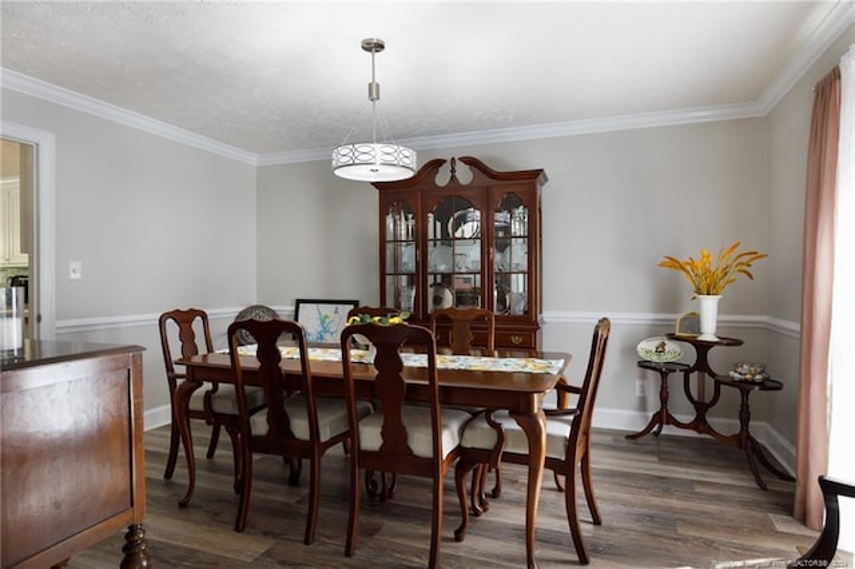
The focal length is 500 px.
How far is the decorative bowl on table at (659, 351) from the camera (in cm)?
355.9
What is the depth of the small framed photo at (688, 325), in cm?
360.3
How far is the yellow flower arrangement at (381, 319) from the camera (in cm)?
254.7
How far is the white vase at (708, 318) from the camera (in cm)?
336.9
